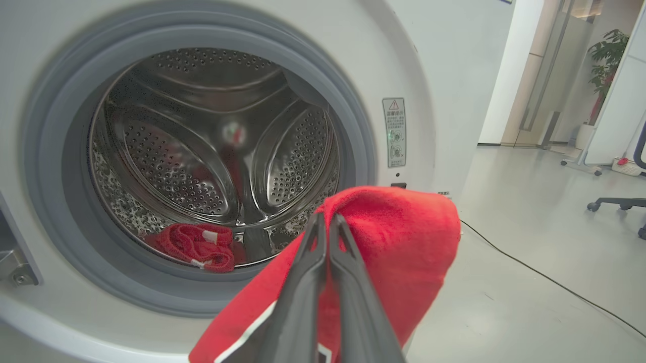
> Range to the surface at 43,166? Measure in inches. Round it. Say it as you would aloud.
Seven inches
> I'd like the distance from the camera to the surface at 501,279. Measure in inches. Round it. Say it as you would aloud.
Thirty-two inches
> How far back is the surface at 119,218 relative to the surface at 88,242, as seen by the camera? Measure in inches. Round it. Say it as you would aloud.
Three inches
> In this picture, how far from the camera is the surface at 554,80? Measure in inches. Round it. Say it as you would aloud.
One hundred five inches
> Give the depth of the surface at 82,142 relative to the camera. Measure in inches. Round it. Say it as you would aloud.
Eight inches
